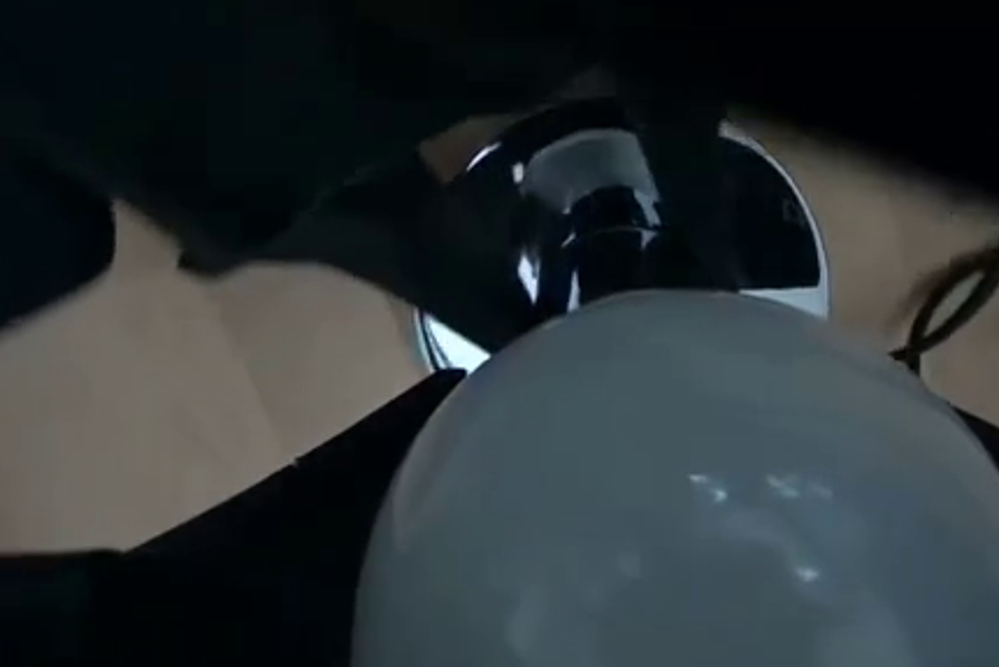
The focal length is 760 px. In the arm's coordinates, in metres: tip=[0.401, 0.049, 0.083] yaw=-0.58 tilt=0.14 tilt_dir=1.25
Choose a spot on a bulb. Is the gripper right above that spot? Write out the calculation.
Bulb: pixel (707, 503)
Going straight down, the gripper lands at: (656, 390)
Error right in the picture ≈ 0.001 m
Error up in the picture ≈ 0.011 m, ignoring height (the point only appears below the landing spot because of the viewpoint)
Picture right, in the arm's axes = (cos(yaw), sin(yaw)) = (cos(-0.58), sin(-0.58)) = (0.836, -0.548)
Picture up, in the arm's axes = (-sin(yaw), cos(yaw)) = (0.548, 0.836)
Move = error right × picture right + error up × picture up = 0.001 × (0.836, -0.548) + 0.011 × (0.548, 0.836) = (0.007, 0.009) m
New position = tip + move = (0.401, 0.049) + (0.007, 0.009) = (0.408, 0.058) m
Distance to move = √(0.007² + 0.009²) = 0.011 m
Lined up (within 0.02 m)? 0.011 < 0.02, so yes
